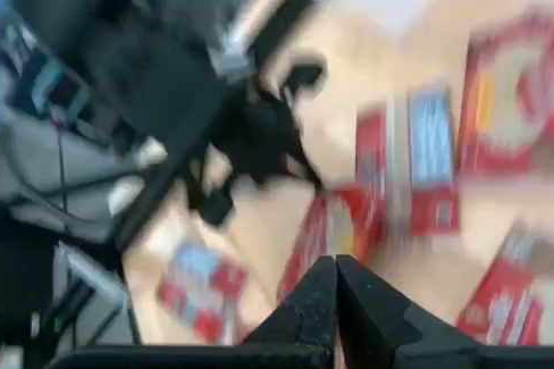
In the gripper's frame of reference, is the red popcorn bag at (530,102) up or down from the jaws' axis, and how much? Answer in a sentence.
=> The gripper's vertical error to the red popcorn bag at (530,102), expressed in its own frame, is 2.9 centimeters up.
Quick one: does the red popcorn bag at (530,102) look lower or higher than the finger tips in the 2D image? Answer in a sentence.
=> The red popcorn bag at (530,102) is higher in the 2D image.
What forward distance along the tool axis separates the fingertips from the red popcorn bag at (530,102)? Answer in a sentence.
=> In the pointing direction, the distance still to close between the jaws and the red popcorn bag at (530,102) is 23.2 centimeters.
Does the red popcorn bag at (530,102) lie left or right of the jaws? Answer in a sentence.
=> The side of the gripper that the red popcorn bag at (530,102) is on is the right.
